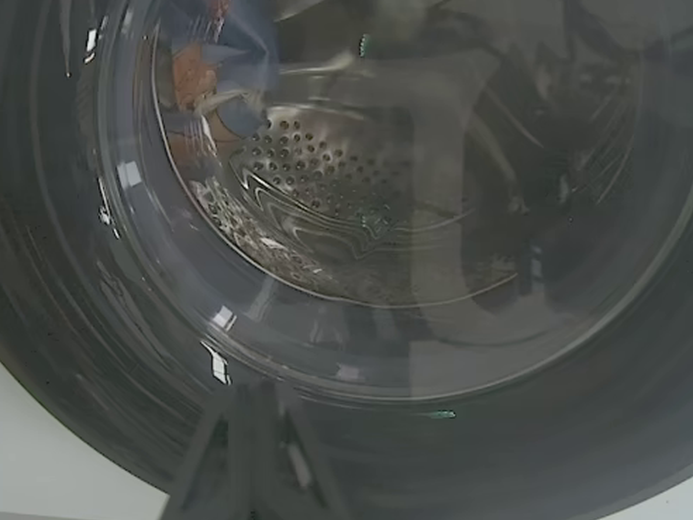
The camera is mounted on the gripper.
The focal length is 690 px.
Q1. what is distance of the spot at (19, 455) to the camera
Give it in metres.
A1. 0.468

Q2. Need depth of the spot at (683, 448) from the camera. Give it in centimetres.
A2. 36.8

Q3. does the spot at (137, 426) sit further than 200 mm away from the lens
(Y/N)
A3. Y

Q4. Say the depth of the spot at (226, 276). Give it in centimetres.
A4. 41.5

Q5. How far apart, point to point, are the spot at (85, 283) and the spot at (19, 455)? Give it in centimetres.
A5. 19.8

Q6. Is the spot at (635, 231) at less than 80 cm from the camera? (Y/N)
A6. Y

